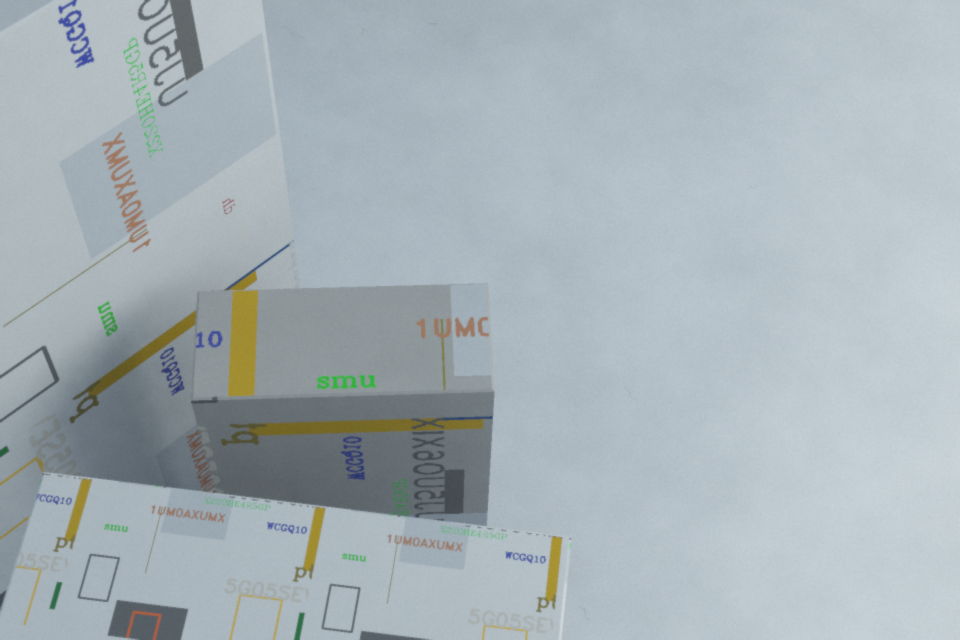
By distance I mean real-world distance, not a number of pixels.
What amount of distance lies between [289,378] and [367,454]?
0.048 meters

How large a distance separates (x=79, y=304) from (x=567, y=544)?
176mm

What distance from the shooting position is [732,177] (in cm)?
77.1

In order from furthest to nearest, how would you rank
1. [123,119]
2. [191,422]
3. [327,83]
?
[327,83]
[191,422]
[123,119]

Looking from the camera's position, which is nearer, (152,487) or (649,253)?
(152,487)

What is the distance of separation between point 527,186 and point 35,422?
31.1 cm

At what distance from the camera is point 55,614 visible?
440 millimetres

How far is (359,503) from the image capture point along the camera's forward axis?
562mm

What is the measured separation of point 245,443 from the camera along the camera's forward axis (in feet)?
1.706

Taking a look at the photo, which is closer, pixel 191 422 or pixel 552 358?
pixel 191 422

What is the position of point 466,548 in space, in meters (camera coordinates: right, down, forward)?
(-0.004, 0.067, 0.454)

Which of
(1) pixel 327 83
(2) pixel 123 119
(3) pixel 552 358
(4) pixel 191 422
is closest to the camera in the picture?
(2) pixel 123 119

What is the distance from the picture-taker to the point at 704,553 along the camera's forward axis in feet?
2.170

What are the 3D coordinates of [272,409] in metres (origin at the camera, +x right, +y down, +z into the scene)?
(-0.067, 0.029, 0.502)

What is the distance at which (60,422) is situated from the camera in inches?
21.19

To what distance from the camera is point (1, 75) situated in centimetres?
41.0

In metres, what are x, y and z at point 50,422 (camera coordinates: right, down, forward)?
(-0.147, 0.035, 0.534)

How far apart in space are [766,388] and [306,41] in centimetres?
30.2

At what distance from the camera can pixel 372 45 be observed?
81.3 centimetres

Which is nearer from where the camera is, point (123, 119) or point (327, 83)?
point (123, 119)

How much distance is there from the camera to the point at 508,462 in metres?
0.683

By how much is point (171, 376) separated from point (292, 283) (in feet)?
0.190

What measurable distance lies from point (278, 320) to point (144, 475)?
0.424 feet
